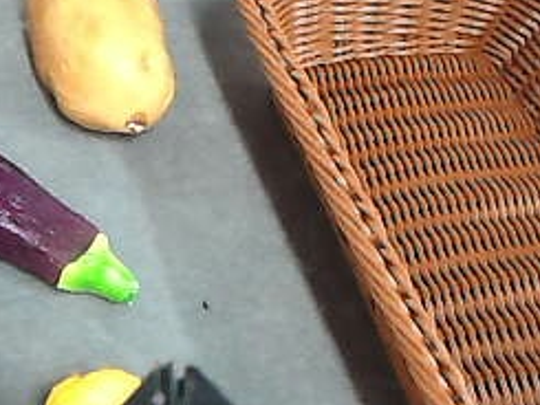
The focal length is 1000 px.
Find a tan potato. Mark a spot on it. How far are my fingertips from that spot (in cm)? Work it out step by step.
Where the fingertips would meet: pixel (175, 399), depth ≈ 13.3 cm
Tan potato: pixel (102, 62), depth ≈ 42.5 cm
Ahead = object depth - fingertip depth = 42.5 - 13.3 = 29.2 cm
Right of the fingertips ≈ -3.1 cm
Down from the fingertips ≈ -8.5 cm
Total distance = √(ahead² + right² + down²) = √(29.2² + (-3.1)² + (-8.5)²) = 30.6 cm
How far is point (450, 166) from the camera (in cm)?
48.4
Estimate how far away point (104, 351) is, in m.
0.394
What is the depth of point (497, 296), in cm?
43.9
